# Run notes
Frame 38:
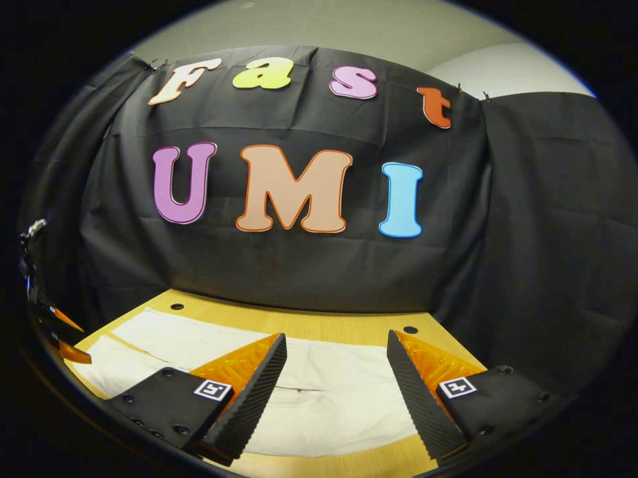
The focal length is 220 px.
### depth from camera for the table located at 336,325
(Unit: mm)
623

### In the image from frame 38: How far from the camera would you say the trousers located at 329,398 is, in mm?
306

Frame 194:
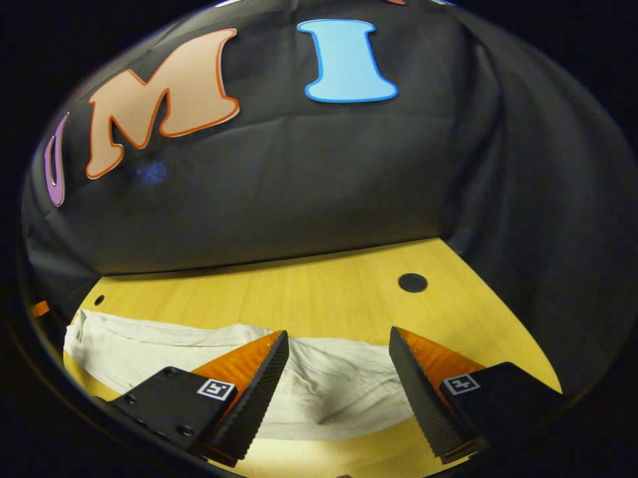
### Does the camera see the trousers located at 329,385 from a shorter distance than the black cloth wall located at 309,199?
Yep

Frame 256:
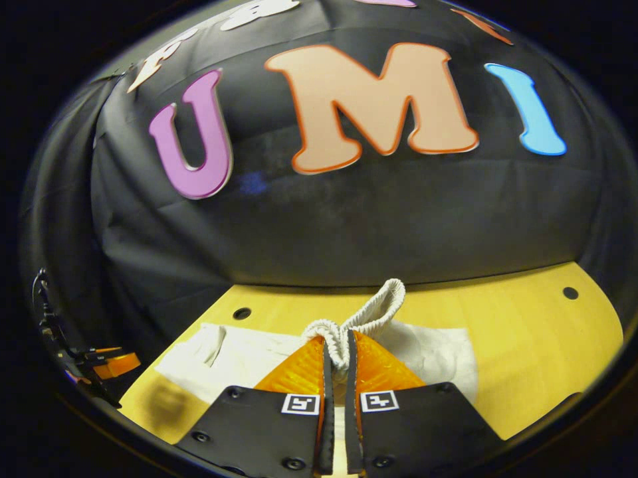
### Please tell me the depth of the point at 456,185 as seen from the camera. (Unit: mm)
268

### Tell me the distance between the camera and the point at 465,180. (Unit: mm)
259

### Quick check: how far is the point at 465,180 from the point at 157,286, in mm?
991

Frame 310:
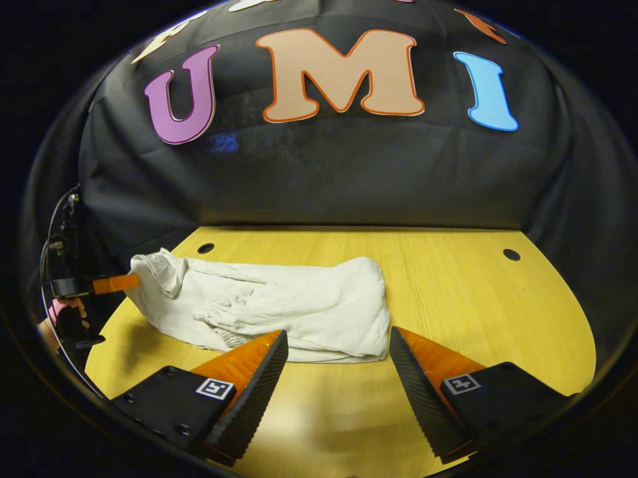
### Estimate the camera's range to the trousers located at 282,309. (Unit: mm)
320

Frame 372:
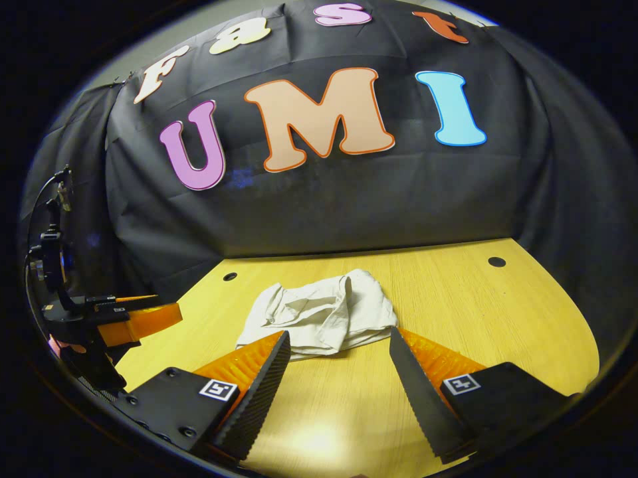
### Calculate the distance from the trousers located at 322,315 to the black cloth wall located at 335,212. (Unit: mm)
369

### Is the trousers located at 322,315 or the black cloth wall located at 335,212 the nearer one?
trousers

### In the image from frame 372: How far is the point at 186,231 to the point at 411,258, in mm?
884

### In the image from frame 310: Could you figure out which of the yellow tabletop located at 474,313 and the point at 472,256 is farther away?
point at 472,256

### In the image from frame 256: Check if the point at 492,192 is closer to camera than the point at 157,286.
Yep

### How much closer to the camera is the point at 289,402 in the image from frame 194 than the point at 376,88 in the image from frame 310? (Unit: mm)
167

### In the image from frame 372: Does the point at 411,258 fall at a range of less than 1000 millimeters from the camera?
Yep

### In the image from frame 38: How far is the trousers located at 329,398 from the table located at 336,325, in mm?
322

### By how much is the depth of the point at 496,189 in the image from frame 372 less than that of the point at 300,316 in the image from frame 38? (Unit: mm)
212

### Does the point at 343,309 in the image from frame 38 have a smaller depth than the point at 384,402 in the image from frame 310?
Nope

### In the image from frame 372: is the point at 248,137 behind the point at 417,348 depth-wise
Yep

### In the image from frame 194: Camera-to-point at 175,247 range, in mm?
368

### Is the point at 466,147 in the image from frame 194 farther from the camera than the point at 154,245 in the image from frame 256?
Nope

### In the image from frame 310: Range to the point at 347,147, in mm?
454

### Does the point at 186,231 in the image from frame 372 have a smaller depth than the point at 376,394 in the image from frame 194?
Nope

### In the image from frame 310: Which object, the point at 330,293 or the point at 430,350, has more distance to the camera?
point at 330,293

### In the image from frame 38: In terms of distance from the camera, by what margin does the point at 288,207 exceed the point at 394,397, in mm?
310

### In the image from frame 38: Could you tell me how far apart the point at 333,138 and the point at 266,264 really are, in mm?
498

